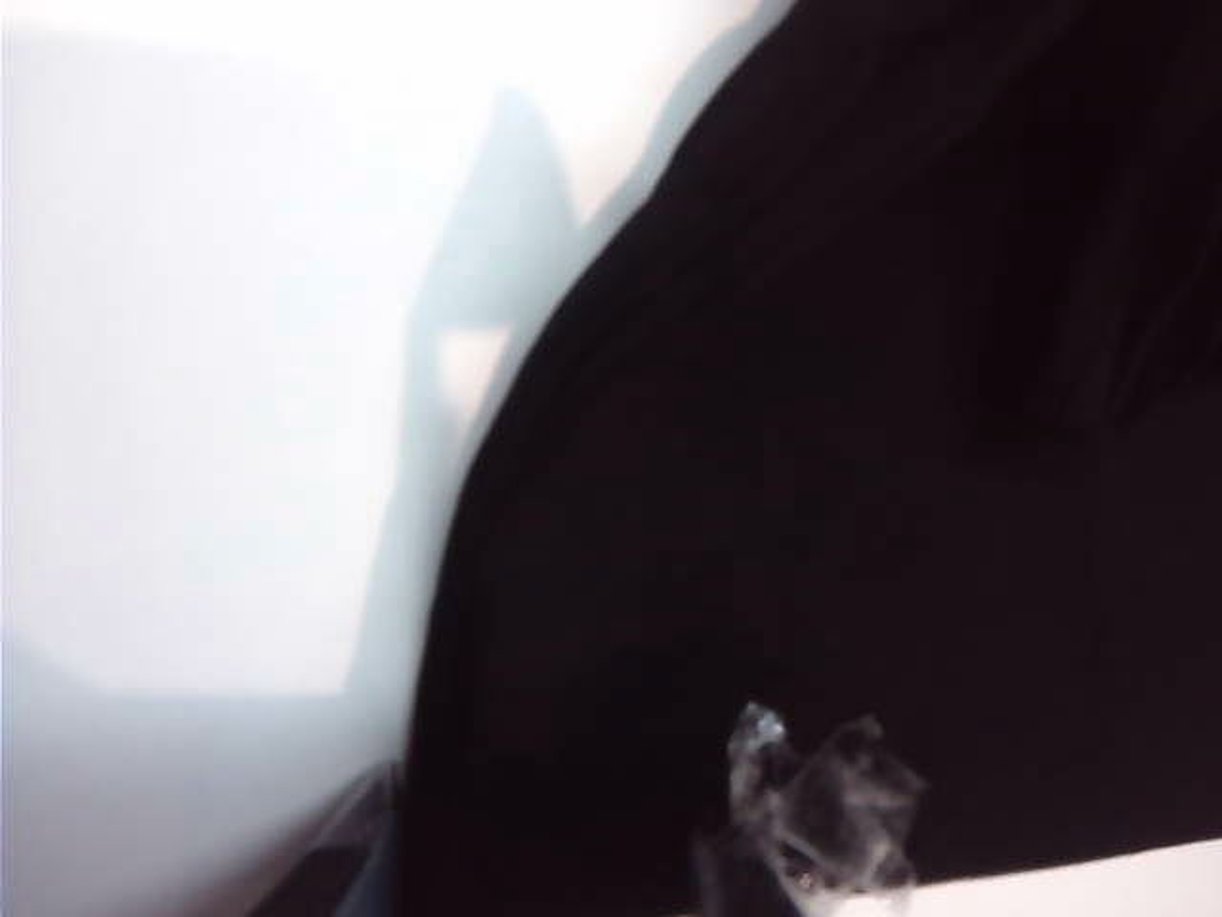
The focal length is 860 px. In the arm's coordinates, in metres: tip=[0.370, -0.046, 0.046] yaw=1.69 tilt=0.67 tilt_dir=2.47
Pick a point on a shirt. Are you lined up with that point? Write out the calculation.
Shirt: pixel (860, 383)
Going straight down, the gripper lands at: (494, 760)
Offset right in the image: about 0.052 m
Offset up in the image: about 0.048 m
Image right, in the arm's axes = (cos(yaw), sin(yaw)) = (cos(1.69), sin(1.69)) = (-0.119, 0.993)
Image up, in the arm's axes = (-sin(yaw), cos(yaw)) = (-0.993, -0.119)
Move = offset right * image right + offset up * image up = 0.052 * (-0.119, 0.993) + 0.048 * (-0.993, -0.119) = (-0.054, 0.046) m
Goal = tip + move = (0.370, -0.046) + (-0.054, 0.046) = (0.316, 0.000) m
Distance to move = sqrt((-0.054)^2 + 0.046^2) = 0.071 m
Lined up (within 0.02 m)? 0.071 >= 0.02, so no
